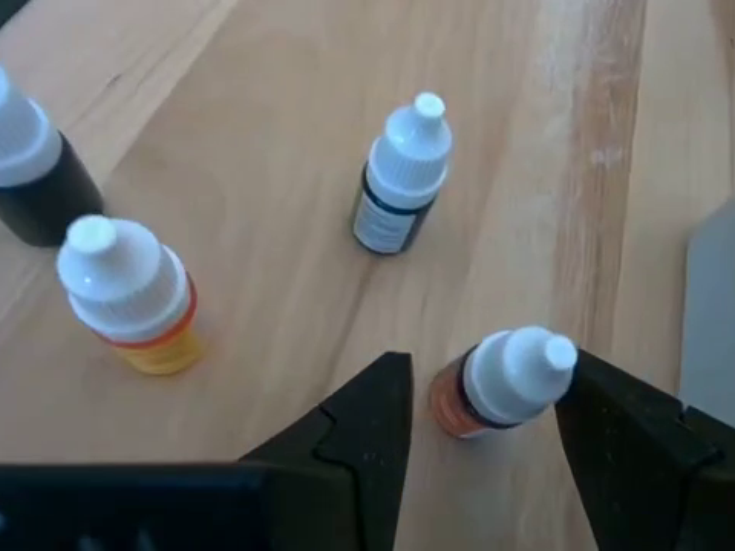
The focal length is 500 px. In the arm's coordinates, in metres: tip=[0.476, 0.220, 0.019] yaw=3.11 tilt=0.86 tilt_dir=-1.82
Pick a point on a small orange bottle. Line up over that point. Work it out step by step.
Small orange bottle: at (498, 384)
Going straight down, the gripper lands at: (483, 362)
Offset right in the picture ~ -0.004 m
Offset up in the picture ~ -0.010 m
Picture right, in the arm's axes = (cos(yaw), sin(yaw)) = (cos(3.11), sin(3.11)) = (-1.000, 0.032)
Picture up, in the arm's axes = (-sin(yaw), cos(yaw)) = (-0.032, -1.000)
Move = offset right * picture right + offset up * picture up = -0.004 * (-1.000, 0.032) + (-0.010) * (-0.032, -1.000) = (0.004, 0.010) m
Goal = tip + move = (0.476, 0.220) + (0.004, 0.010) = (0.480, 0.230) m
Length of the move = sqrt(0.004**2 + 0.010**2) = 0.011 m
Already lined up (within 0.02 m)? 0.011 < 0.02, so yes
